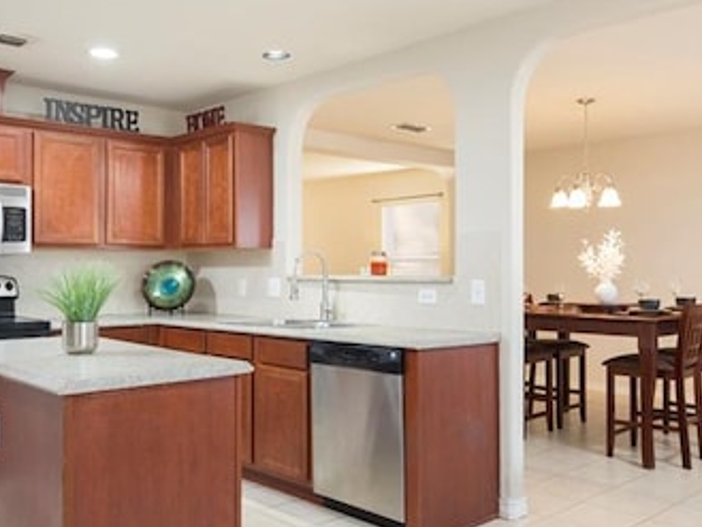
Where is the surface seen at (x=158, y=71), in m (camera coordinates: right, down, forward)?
(-1.24, -1.23, 4.64)

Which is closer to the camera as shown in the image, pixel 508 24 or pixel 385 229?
pixel 508 24

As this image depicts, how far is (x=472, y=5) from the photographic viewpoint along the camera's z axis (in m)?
3.48

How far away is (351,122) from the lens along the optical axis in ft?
21.5

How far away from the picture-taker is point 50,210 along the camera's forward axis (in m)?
4.66

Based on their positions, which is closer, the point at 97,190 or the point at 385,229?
the point at 97,190

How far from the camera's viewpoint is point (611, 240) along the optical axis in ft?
21.1

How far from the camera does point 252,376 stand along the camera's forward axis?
4085 millimetres

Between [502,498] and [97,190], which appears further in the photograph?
[97,190]

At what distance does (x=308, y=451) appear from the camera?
370cm

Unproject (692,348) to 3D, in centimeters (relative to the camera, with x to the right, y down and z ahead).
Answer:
(213, 54, 470)

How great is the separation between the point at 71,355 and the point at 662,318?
3598mm

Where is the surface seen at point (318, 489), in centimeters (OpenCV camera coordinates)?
(-17, 113, 365)

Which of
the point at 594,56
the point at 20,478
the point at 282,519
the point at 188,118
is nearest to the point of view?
the point at 20,478

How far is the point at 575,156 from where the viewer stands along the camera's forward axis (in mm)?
7475

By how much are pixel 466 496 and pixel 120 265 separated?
321 centimetres

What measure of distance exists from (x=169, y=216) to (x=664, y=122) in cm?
423

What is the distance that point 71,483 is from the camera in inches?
79.7

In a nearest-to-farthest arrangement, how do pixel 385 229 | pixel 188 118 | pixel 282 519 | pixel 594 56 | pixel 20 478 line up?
pixel 20 478
pixel 282 519
pixel 594 56
pixel 188 118
pixel 385 229

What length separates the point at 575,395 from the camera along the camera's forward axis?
21.8 feet

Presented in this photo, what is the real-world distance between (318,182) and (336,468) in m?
7.08

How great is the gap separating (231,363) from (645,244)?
18.3 ft

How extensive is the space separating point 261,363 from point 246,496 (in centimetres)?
72
